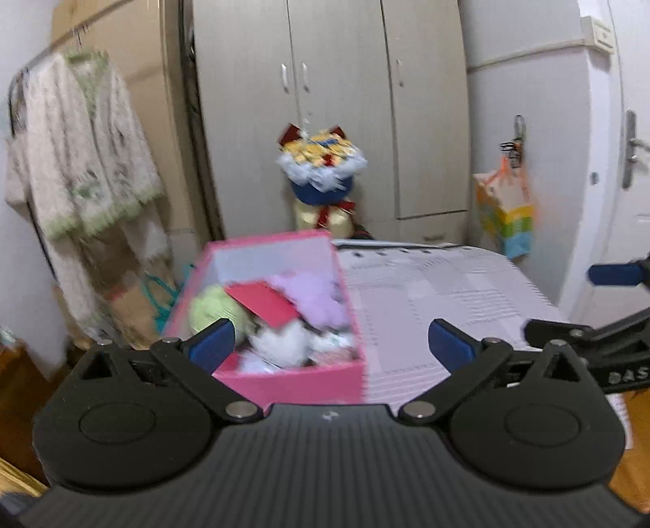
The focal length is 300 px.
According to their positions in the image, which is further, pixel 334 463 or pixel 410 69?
pixel 410 69

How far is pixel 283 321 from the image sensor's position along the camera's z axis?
0.350 meters

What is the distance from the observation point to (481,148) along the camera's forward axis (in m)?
1.092

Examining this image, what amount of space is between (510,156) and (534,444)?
3.305 feet

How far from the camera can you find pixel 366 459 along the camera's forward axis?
0.149ft

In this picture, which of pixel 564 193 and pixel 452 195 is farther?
pixel 452 195

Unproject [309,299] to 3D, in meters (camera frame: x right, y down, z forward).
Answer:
(-0.024, 0.062, 0.382)

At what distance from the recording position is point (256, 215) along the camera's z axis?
114.4cm

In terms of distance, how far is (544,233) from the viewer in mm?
754

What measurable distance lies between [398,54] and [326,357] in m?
1.079

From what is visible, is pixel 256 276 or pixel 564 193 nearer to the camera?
pixel 256 276

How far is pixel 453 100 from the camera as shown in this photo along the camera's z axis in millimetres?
1043

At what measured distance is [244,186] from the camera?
3.577 ft

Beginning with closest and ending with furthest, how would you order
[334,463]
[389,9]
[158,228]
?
1. [334,463]
2. [389,9]
3. [158,228]

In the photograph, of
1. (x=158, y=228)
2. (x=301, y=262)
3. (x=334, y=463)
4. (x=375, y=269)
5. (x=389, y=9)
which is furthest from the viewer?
(x=158, y=228)

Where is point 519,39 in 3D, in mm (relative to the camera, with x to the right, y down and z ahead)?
(612, -679, 644)

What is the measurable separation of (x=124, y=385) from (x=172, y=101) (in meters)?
1.300

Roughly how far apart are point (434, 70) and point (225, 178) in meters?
0.916

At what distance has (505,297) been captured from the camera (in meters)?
0.471

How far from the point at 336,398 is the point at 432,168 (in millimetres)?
1096

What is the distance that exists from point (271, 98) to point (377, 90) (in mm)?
387

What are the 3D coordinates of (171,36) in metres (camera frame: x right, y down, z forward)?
(-0.668, -0.914, 0.918)

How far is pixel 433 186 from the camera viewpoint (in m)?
1.190
